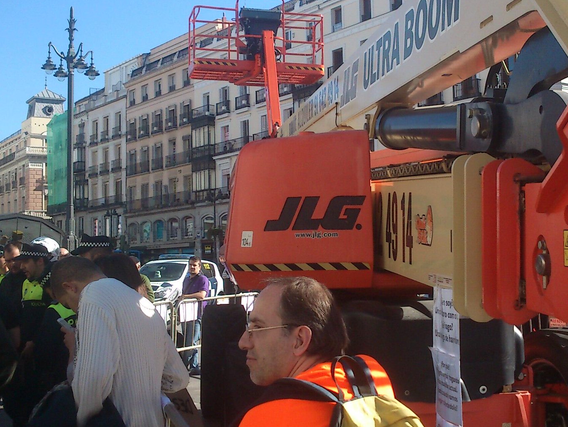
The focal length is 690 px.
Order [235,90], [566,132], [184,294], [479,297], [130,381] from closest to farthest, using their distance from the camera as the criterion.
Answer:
[566,132] → [479,297] → [130,381] → [184,294] → [235,90]

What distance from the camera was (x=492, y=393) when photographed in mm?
4128

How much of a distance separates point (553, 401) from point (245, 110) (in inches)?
1706

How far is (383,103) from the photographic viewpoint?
4313 mm

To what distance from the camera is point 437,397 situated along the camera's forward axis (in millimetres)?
3834

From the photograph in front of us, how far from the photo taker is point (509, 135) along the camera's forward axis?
9.25ft

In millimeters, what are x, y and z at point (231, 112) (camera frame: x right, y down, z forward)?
(-3628, -7032, 48252)

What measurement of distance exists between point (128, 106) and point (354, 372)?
62.5 meters

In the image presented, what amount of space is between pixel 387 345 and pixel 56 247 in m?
6.90

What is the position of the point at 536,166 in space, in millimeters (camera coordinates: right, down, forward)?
(955, -176, 2558)

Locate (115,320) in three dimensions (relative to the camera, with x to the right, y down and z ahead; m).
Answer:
(-0.77, 0.49, 3.26)

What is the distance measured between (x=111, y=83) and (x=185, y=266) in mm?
54642

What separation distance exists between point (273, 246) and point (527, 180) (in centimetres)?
221

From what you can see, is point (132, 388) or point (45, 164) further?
point (45, 164)

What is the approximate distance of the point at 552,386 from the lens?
4.57 meters

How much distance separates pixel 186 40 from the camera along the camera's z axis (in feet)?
184

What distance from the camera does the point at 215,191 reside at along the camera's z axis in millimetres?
49644

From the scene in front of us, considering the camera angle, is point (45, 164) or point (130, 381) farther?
point (45, 164)

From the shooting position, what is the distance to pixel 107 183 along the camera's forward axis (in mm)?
65903

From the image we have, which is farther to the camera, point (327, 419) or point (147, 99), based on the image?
point (147, 99)

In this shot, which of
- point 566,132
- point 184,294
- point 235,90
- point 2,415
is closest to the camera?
point 566,132

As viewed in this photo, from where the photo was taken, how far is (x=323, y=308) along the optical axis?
2.14 metres

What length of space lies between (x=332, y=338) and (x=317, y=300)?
12 cm
